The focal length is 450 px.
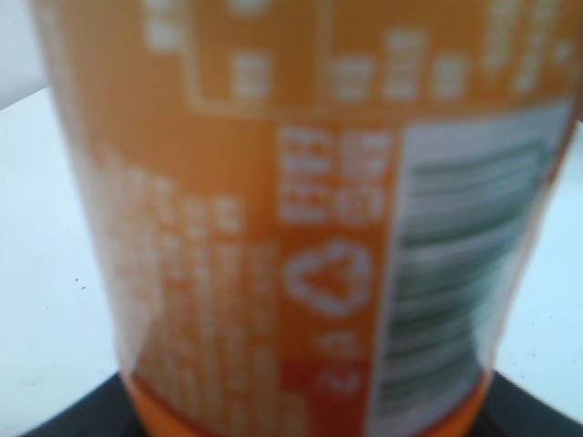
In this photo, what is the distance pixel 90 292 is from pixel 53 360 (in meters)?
0.043

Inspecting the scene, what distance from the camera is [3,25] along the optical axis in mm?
490

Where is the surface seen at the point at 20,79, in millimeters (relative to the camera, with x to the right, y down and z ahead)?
(-314, -144, 523)

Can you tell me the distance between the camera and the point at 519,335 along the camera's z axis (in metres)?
0.210

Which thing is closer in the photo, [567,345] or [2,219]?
[567,345]

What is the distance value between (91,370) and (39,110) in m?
0.371

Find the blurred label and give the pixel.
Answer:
(301, 228)

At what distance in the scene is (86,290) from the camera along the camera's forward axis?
236 mm

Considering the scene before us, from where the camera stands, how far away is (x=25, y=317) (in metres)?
0.221

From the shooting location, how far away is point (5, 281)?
9.54 inches

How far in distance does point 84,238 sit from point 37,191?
0.273ft

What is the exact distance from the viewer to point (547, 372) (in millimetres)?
192

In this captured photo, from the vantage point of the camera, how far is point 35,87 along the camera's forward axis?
1.799 ft

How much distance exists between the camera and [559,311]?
22.2 centimetres

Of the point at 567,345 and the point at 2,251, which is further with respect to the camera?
the point at 2,251

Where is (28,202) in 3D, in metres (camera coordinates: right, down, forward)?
(-0.183, -0.001, 0.315)

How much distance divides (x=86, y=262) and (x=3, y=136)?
23.8 cm

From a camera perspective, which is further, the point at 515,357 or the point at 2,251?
the point at 2,251
